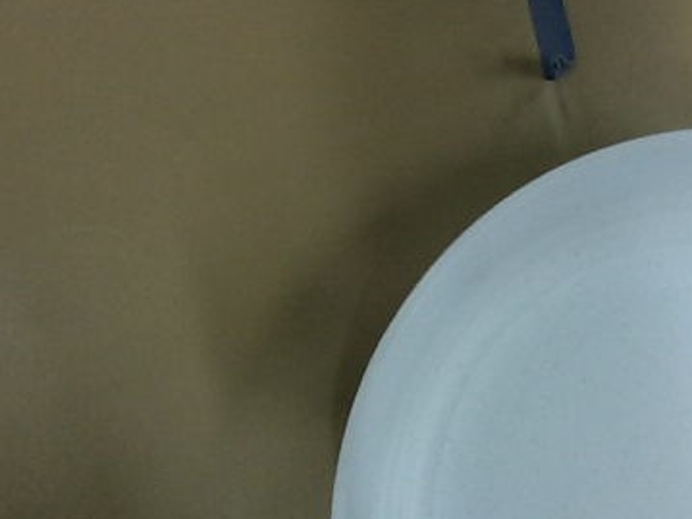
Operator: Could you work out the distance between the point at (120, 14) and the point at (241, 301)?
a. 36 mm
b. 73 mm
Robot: b
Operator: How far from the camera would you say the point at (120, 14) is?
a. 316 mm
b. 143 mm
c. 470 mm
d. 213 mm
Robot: d
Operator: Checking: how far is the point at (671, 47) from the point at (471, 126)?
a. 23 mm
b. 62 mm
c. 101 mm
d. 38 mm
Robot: b
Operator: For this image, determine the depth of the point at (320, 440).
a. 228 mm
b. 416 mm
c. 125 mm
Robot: a
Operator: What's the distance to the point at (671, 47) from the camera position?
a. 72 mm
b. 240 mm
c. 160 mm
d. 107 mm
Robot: b
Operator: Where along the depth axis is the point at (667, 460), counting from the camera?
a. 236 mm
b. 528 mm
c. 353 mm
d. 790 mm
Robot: a
